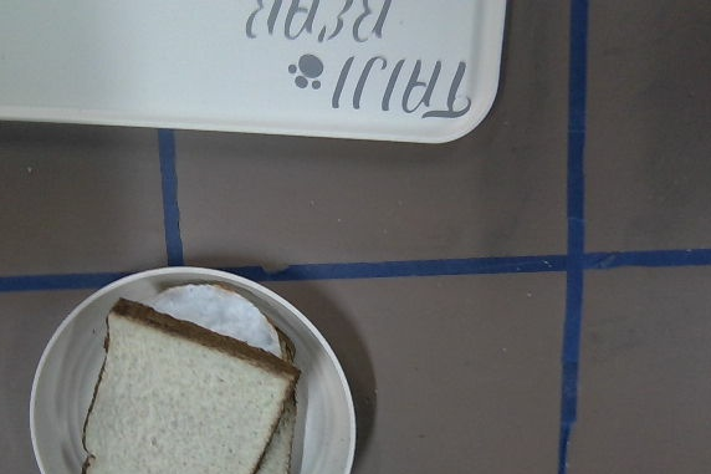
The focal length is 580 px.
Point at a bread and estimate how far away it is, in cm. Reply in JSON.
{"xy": [187, 404], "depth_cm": 33.1}
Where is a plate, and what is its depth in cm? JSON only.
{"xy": [71, 360], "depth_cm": 35.7}
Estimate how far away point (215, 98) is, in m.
0.34
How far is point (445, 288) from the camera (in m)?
0.36
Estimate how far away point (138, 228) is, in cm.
35.9
